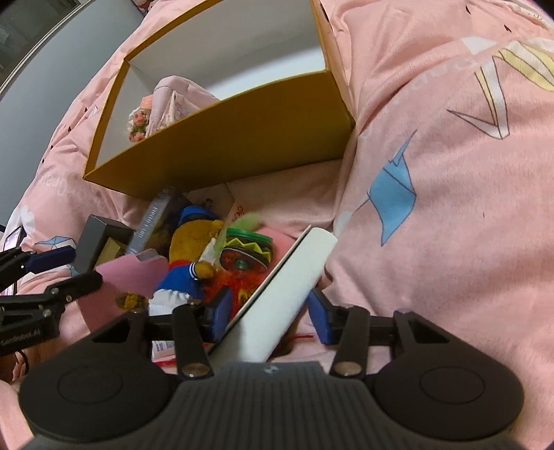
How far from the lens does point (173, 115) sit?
25.0cm

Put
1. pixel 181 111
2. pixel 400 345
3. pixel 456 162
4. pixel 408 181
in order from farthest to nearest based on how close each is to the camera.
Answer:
pixel 181 111, pixel 408 181, pixel 456 162, pixel 400 345

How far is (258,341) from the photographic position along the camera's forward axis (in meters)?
0.111

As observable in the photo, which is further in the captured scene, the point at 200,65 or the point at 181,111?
the point at 200,65

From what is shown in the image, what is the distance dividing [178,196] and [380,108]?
0.720ft

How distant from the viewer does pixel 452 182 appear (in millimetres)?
101

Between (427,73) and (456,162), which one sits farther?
(427,73)

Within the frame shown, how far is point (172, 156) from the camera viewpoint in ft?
0.708

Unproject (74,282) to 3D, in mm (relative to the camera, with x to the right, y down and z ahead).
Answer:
(-159, 40, 160)

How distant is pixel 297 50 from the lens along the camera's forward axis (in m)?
0.279

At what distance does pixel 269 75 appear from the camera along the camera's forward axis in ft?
0.952

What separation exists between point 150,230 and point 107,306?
9.4 centimetres

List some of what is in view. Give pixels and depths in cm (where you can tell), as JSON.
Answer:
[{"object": "green-lidded jar", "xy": [248, 251], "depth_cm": 19.9}, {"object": "duck", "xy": [187, 249], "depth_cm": 22.0}, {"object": "white box", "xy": [287, 291]}]

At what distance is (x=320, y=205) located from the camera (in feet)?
0.727

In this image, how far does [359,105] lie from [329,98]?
5.8 cm

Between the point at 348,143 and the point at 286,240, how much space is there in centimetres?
9.7

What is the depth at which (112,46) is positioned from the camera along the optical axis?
124.1 cm

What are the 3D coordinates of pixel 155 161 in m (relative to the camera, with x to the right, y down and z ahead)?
(-0.112, -0.068, 0.223)
